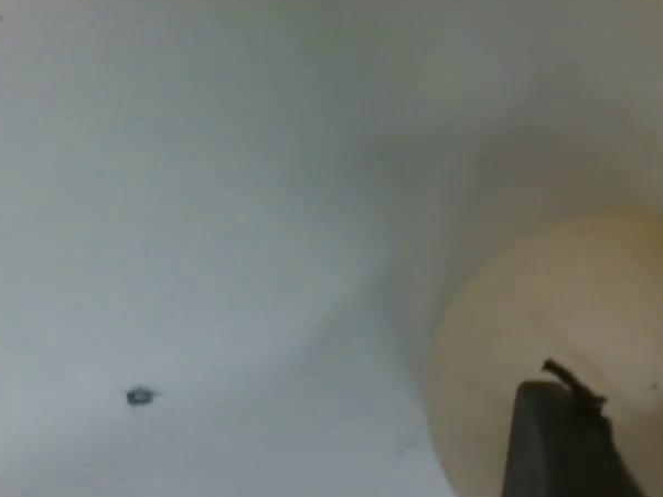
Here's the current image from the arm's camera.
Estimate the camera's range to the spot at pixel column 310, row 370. Approx. 15.6 centimetres
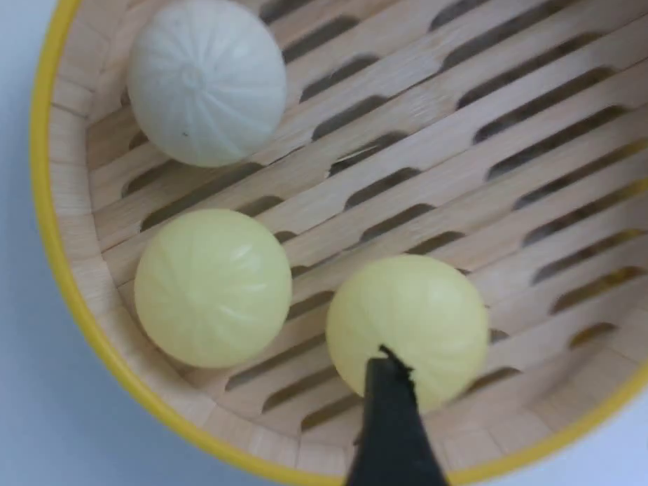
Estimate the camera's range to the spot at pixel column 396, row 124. Approx. 23.2 centimetres
